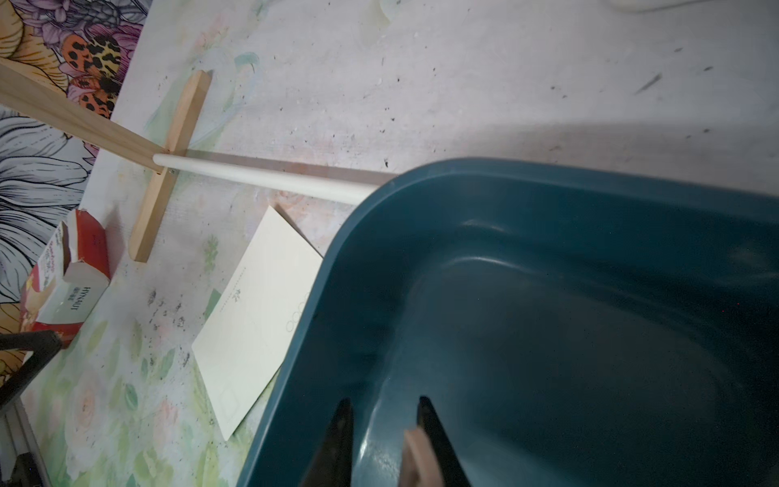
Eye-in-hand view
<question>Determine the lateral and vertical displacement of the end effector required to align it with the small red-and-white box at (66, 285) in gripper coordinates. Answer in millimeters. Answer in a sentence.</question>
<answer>Aligning the claw with the small red-and-white box at (66, 285) in the gripper's own frame takes 384 millimetres to the left and 88 millimetres down.</answer>
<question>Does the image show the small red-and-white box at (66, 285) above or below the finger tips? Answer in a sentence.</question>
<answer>The small red-and-white box at (66, 285) appears above the finger tips in the image.</answer>
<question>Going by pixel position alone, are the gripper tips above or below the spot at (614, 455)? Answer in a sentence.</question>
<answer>The gripper tips appear above the spot at (614, 455) in the frame.</answer>
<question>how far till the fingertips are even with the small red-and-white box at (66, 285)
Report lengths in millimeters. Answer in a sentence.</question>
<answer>Depth-wise, along the approach, the small red-and-white box at (66, 285) lies in front of the fingers by 212 millimetres.</answer>
